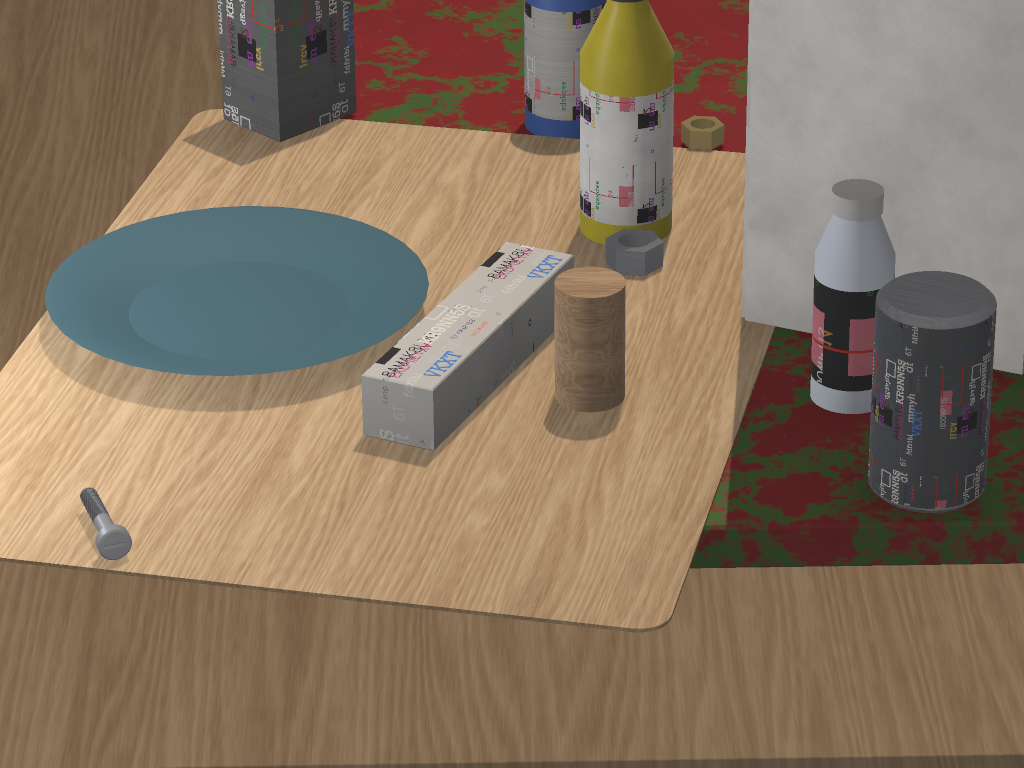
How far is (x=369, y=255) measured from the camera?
7.428 feet

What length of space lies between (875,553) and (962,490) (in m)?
0.060

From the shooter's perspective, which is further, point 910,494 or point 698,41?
point 698,41

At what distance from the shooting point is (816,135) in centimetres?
213.3

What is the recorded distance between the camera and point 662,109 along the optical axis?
2.269 metres

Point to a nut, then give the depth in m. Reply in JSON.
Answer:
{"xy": [702, 132], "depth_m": 2.430}

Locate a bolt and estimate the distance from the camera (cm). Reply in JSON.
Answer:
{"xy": [109, 532], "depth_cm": 195.1}

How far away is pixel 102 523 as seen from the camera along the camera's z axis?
1968 mm

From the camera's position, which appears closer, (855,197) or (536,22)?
(855,197)

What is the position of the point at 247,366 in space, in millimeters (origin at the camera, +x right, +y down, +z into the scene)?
(-157, -10, 2133)

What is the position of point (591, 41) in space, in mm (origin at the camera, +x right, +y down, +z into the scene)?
(50, -216, 2260)

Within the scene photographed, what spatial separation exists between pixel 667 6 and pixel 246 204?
453 millimetres

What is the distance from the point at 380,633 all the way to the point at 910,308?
1.320m

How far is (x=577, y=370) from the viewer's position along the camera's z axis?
6.872 feet

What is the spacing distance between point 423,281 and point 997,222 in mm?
359

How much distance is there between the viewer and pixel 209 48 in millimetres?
4410

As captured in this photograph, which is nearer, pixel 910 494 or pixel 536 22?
pixel 910 494

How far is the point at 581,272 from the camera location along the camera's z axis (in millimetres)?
2101

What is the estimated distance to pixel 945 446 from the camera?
1979 mm
